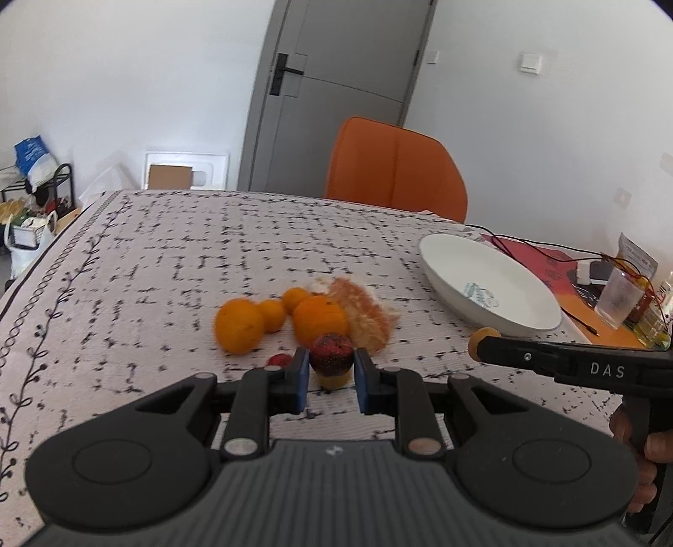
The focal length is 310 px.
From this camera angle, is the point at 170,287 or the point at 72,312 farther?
the point at 170,287

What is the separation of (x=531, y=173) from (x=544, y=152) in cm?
9.8

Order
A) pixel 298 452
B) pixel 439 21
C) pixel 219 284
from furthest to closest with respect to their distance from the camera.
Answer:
pixel 439 21
pixel 219 284
pixel 298 452

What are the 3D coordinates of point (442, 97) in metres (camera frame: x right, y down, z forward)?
(0.561, -0.947, 1.347)

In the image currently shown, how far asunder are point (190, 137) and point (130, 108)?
394mm

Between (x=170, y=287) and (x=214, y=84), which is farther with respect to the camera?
(x=214, y=84)

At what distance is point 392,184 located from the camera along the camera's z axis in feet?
2.840

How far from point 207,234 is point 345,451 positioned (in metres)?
0.331

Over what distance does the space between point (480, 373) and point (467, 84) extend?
1.449 metres

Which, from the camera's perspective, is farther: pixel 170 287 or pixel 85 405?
pixel 170 287

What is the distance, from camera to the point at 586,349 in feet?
0.378

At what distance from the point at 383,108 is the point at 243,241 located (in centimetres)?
162.6

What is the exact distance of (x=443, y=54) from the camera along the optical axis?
128.7cm

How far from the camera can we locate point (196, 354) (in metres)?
0.201

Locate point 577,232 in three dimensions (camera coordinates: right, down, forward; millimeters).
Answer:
(776, -153, 766)

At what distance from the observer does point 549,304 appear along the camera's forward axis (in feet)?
1.106

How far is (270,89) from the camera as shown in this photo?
137.4 centimetres

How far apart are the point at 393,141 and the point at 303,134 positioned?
2.948 feet

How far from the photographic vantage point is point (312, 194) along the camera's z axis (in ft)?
5.799

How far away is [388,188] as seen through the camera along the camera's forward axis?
0.861m

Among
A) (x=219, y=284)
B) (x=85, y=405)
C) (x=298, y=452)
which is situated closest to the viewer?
(x=298, y=452)

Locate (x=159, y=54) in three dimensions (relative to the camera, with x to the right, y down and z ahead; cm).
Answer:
(-88.0, -113.6, 107.9)

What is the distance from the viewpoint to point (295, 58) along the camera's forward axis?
131.2 cm
